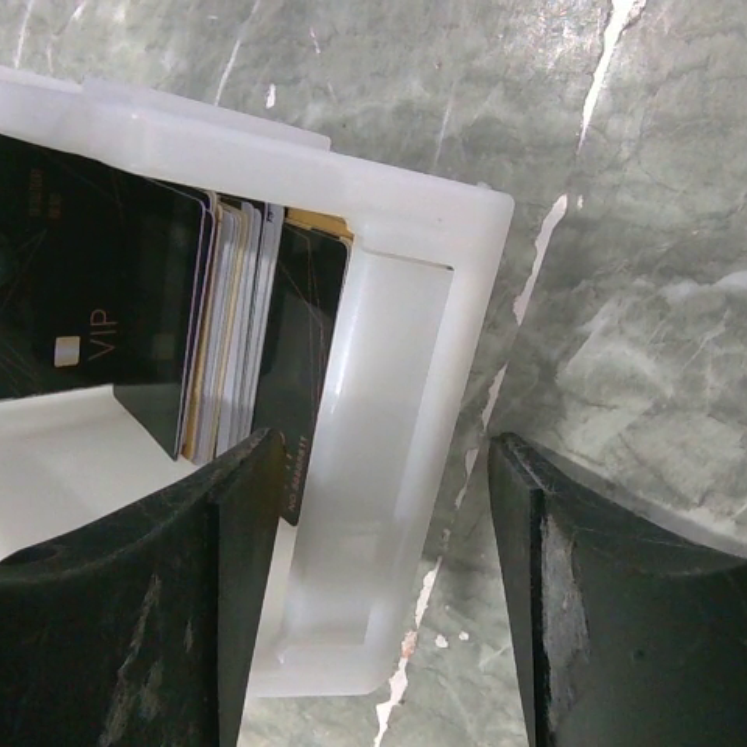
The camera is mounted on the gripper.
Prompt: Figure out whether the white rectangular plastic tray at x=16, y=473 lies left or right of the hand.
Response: The answer is left.

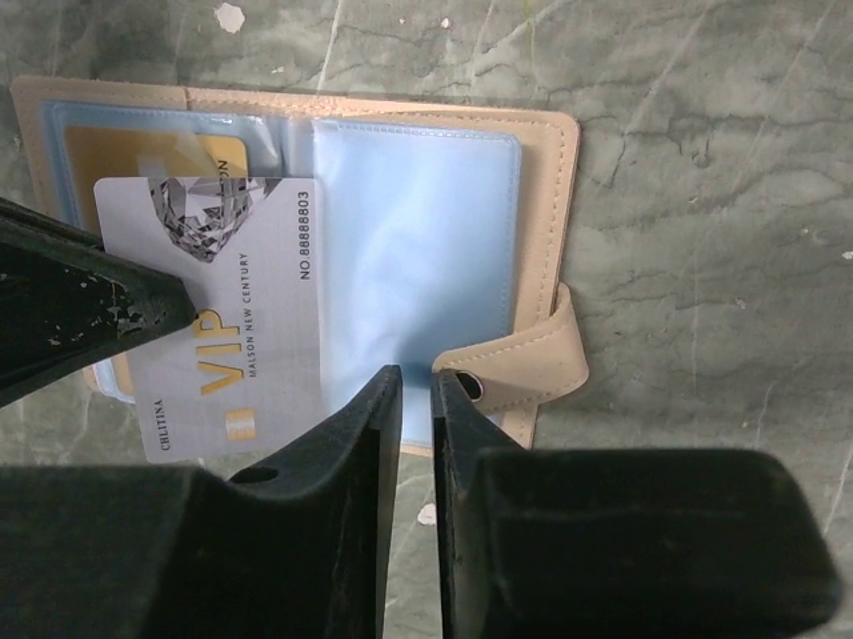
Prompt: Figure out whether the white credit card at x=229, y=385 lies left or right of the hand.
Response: The answer is left.

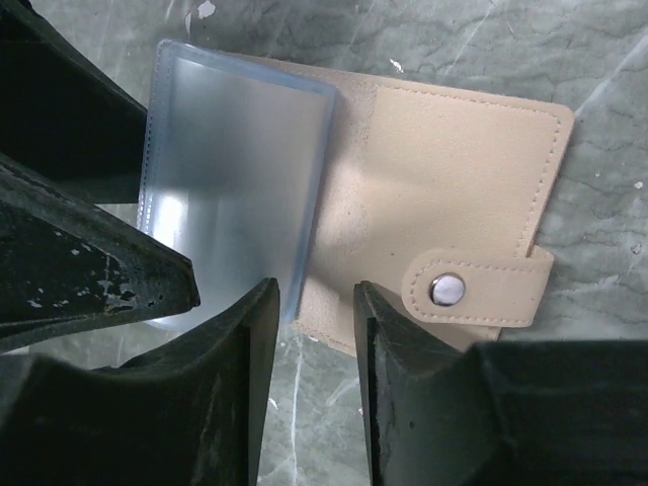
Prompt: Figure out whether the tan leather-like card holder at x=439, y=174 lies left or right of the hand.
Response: The answer is right.

